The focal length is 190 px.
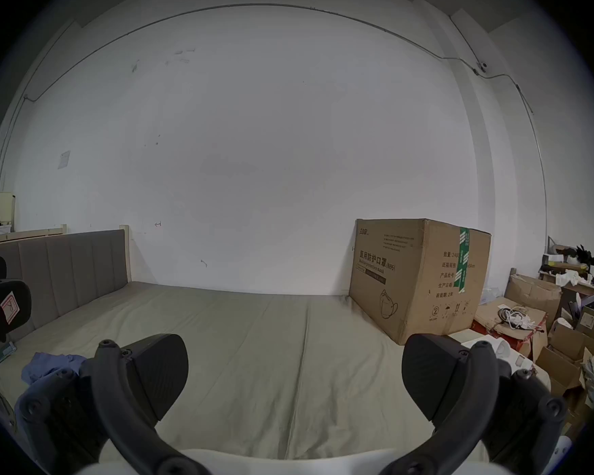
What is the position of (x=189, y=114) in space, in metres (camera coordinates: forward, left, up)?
(0.989, 0.709, 0.833)

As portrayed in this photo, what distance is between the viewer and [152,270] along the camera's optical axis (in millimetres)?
1027

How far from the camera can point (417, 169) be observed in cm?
117.8

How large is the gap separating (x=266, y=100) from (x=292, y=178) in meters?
0.572

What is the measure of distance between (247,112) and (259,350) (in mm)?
1278

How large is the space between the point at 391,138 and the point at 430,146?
0.369 metres

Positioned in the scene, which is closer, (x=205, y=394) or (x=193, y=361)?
(x=205, y=394)

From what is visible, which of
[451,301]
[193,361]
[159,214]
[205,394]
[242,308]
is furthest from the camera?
[159,214]

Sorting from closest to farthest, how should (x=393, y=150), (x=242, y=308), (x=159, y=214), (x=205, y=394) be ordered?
(x=205, y=394), (x=242, y=308), (x=159, y=214), (x=393, y=150)

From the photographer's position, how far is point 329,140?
43.80 inches

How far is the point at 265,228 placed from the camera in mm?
1118

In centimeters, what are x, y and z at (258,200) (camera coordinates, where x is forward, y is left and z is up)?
(110.1, 22.4, 21.8)

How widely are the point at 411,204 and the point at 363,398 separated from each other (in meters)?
1.230

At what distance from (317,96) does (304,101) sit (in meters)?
0.104

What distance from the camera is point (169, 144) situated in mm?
991

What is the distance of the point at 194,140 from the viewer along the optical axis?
3.330ft

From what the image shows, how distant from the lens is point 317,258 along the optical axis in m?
1.173

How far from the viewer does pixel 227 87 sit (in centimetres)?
100.2

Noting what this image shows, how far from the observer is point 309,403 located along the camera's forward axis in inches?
13.83

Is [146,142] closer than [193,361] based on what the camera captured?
No

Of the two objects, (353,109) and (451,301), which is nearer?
(451,301)

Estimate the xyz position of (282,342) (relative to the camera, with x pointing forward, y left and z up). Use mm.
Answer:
(625, 52, -378)

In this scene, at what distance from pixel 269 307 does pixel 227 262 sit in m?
0.387
